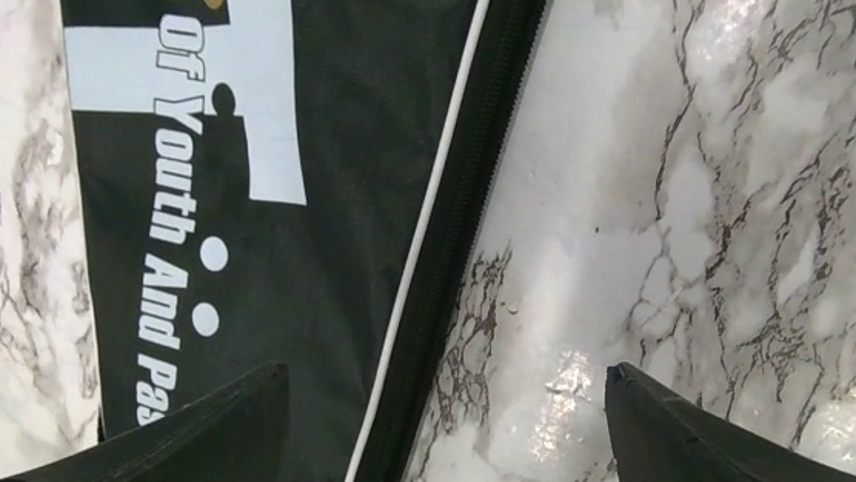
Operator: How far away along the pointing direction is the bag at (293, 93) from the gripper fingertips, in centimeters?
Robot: About 8.9 centimeters, forward only.
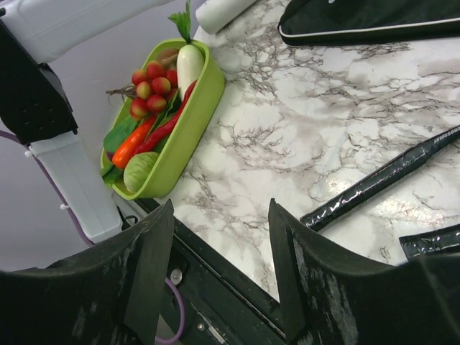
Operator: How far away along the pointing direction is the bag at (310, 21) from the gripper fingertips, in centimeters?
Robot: About 40.7 centimeters, forward only.
